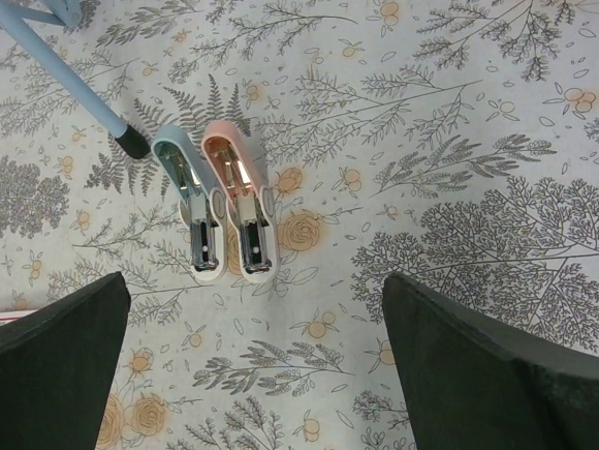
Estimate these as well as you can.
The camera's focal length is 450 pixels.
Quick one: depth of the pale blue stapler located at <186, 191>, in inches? 12.4 in
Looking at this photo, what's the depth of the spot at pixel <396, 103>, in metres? 0.318 m
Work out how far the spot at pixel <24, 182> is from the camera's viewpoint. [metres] 0.393 m
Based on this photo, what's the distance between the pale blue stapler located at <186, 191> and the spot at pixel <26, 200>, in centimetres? 18.5 cm
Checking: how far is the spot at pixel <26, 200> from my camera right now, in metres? 0.387 m
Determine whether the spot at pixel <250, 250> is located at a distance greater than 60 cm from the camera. No
